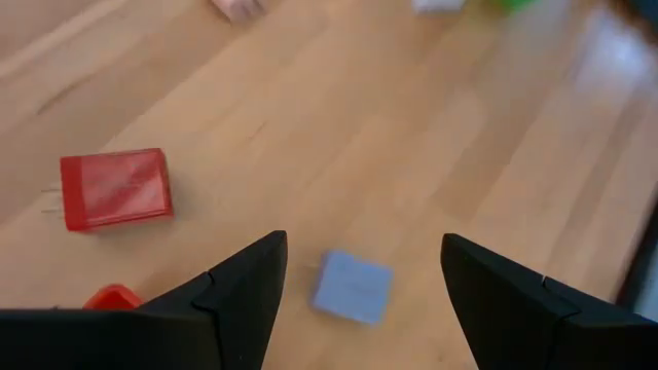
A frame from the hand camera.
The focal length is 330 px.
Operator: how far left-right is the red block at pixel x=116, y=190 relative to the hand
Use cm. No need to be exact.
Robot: left 14
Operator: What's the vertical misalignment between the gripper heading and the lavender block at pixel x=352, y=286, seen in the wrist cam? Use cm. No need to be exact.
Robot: down 10
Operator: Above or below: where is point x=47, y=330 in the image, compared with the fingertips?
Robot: below
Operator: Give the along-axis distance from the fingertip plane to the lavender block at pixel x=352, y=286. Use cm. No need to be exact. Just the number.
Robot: 12
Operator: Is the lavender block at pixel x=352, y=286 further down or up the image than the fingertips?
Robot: down
